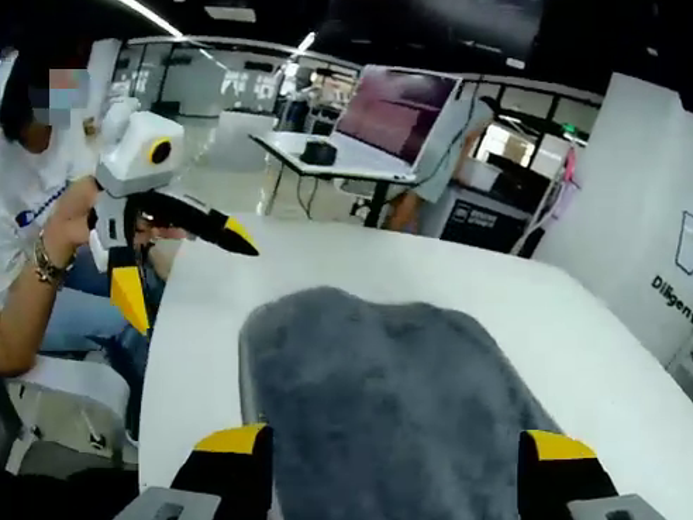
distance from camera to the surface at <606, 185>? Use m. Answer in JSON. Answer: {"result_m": 1.764}
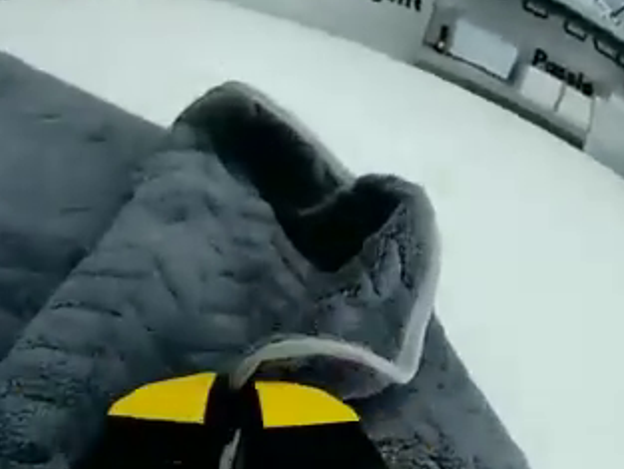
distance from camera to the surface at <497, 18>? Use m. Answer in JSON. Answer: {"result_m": 2.139}
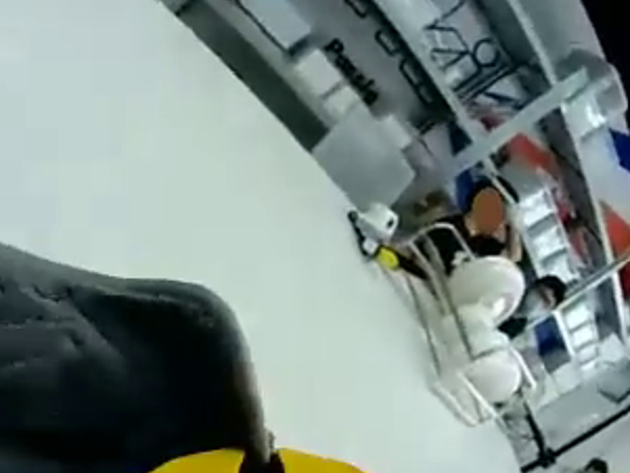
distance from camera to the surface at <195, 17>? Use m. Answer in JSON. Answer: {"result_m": 2.161}
